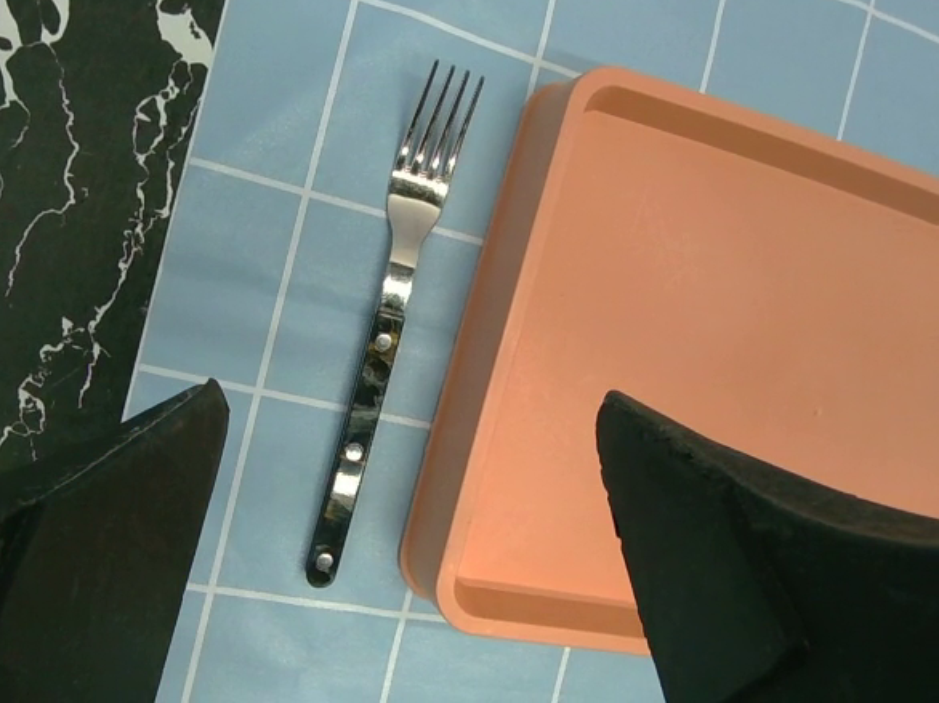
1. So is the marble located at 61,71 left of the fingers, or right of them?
left
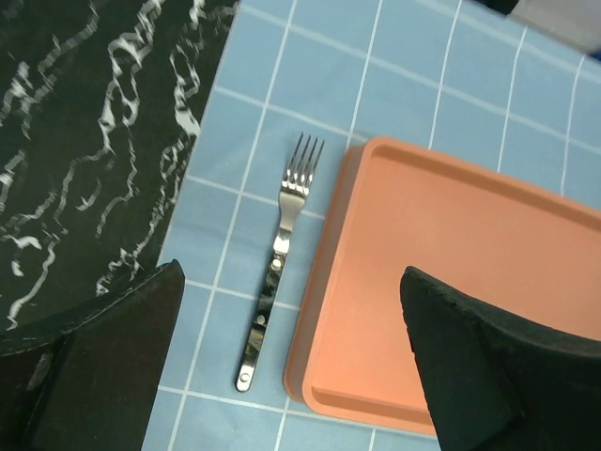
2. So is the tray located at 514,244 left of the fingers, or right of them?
right
